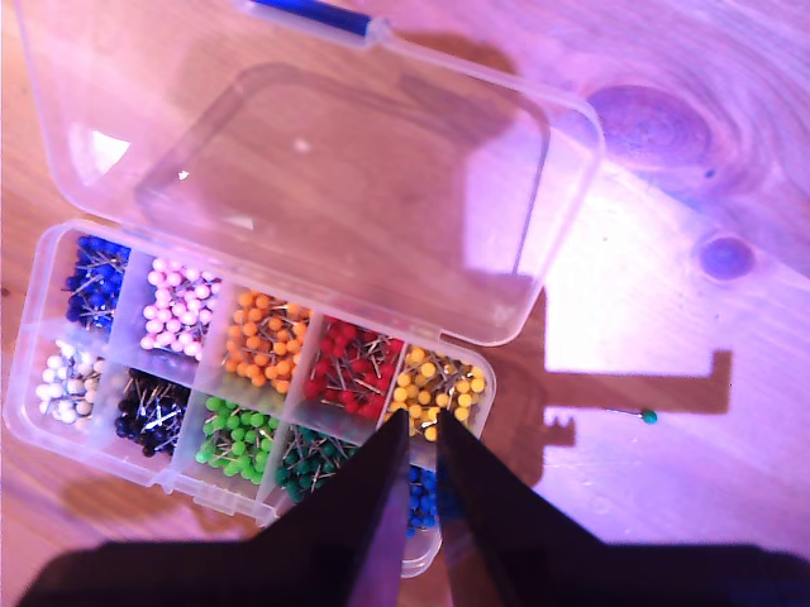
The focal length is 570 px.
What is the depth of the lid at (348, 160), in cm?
16.3
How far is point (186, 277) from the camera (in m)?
0.162
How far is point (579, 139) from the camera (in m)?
0.153
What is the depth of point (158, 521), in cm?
18.3
